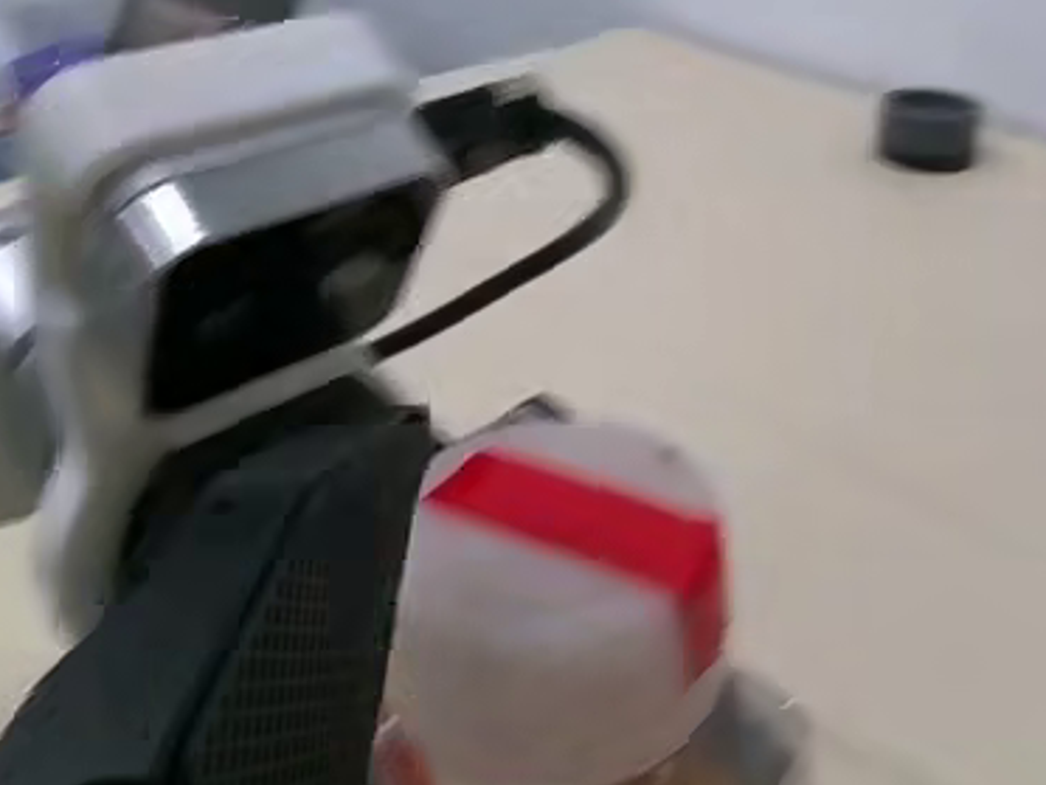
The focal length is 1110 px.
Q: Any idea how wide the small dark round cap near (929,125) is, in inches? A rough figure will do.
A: 2 inches, roughly.
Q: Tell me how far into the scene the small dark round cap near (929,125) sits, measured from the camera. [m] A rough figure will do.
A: Estimated at 0.65 meters.
